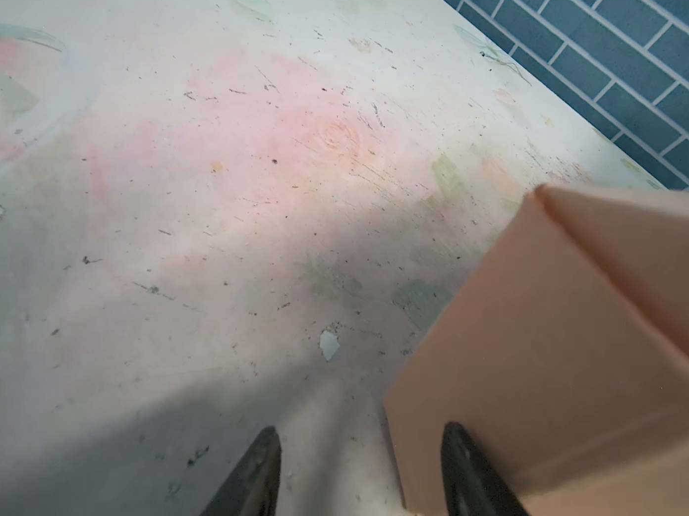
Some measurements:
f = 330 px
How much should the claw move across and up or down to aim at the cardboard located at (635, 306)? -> 0.048 m right; 0.053 m up.
